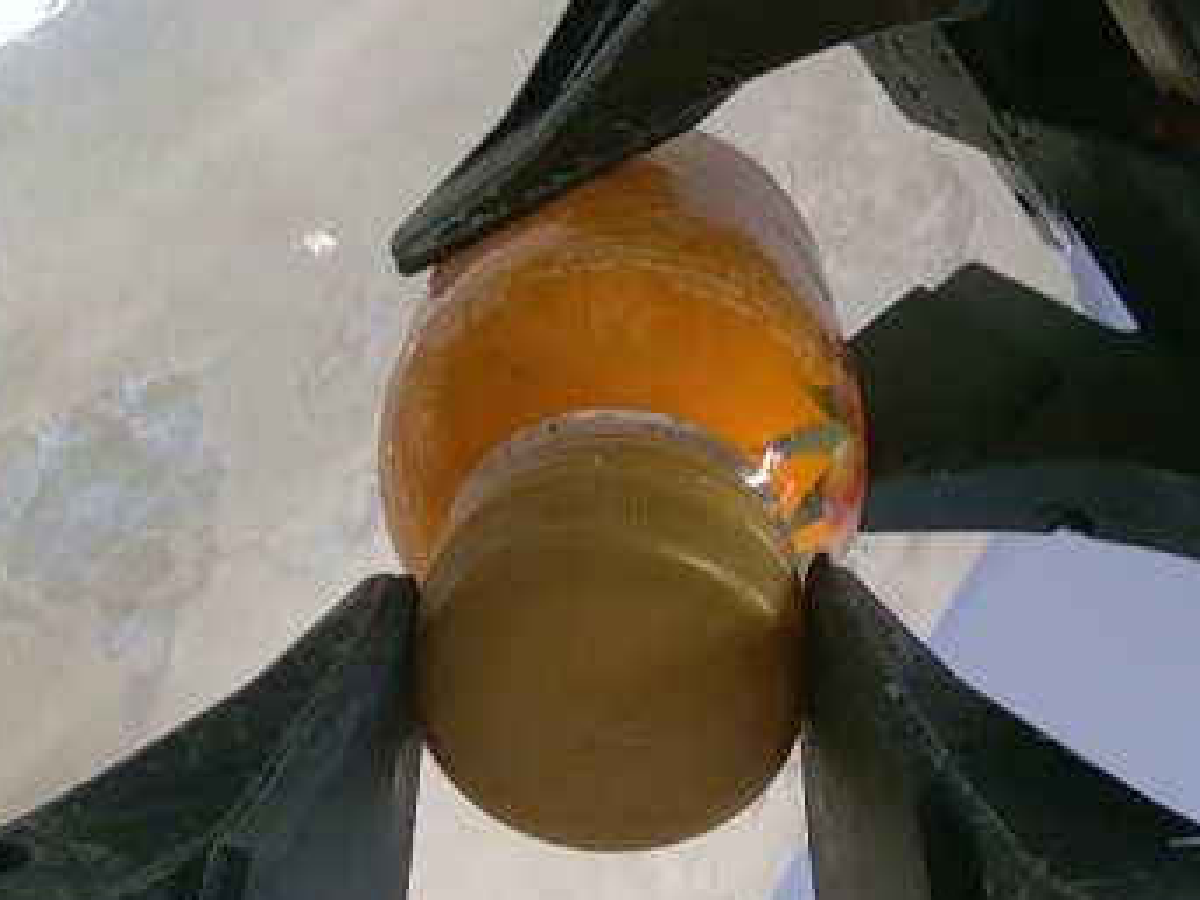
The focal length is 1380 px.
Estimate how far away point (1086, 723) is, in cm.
72.7
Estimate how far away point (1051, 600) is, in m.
0.790
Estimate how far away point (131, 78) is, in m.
0.404
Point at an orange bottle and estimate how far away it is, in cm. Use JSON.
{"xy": [620, 464], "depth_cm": 13.8}
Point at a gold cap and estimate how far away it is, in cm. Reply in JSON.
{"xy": [613, 597], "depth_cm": 13.0}
